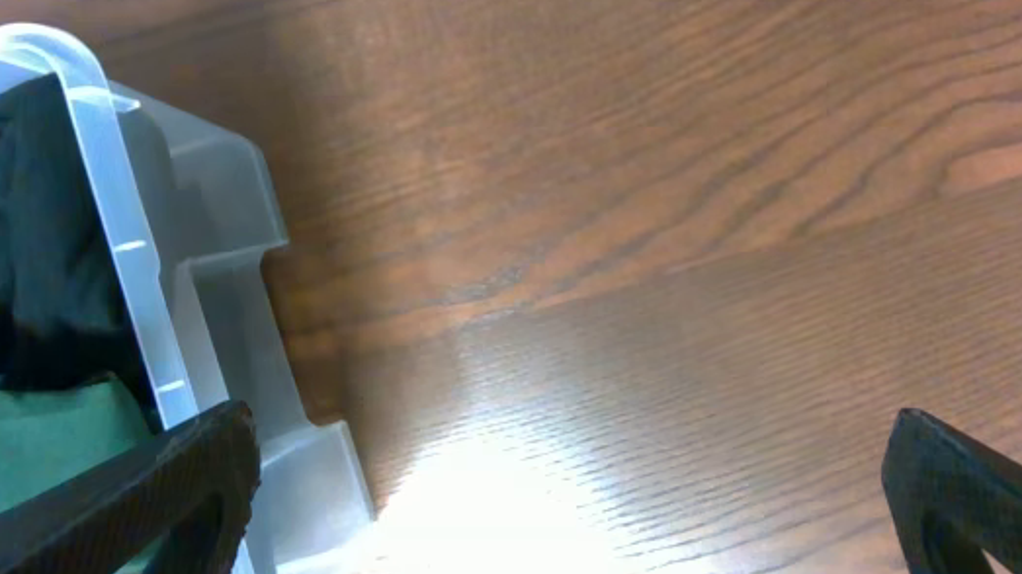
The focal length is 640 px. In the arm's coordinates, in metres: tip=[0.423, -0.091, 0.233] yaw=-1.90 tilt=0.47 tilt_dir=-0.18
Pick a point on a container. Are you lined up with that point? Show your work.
Container: at (174, 170)
Going straight down, the gripper lands at: (606, 307)
Error right in the image: about -0.182 m
Error up in the image: about 0.063 m
Image right, in the arm's axes = (cos(yaw), sin(yaw)) = (cos(-1.90), sin(-1.90)) = (-0.323, -0.946)
Image up, in the arm's axes = (-sin(yaw), cos(yaw)) = (0.946, -0.323)
Move = error right * image right + error up * image up = -0.182 * (-0.323, -0.946) + 0.063 * (0.946, -0.323) = (0.118, 0.152) m
Target = tip + move = (0.423, -0.091) + (0.118, 0.152) = (0.541, 0.061) m
Distance to move = sqrt(0.118^2 + 0.152^2) = 0.192 m
Lined up (within 0.02 m)? 0.192 >= 0.02, so no
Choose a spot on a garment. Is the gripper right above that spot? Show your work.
Garment: at (43, 336)
Going straight down, the gripper lands at: (606, 307)
Error right in the image: about -0.197 m
Error up in the image: about -0.002 m
Image right, in the arm's axes = (cos(yaw), sin(yaw)) = (cos(-1.90), sin(-1.90)) = (-0.323, -0.946)
Image up, in the arm's axes = (-sin(yaw), cos(yaw)) = (0.946, -0.323)
Move = error right * image right + error up * image up = -0.197 * (-0.323, -0.946) + (-0.002) * (0.946, -0.323) = (0.062, 0.187) m
Target = tip + move = (0.423, -0.091) + (0.062, 0.187) = (0.485, 0.096) m
Distance to move = sqrt(0.062^2 + 0.187^2) = 0.197 m
Lined up (within 0.02 m)? 0.197 >= 0.02, so no
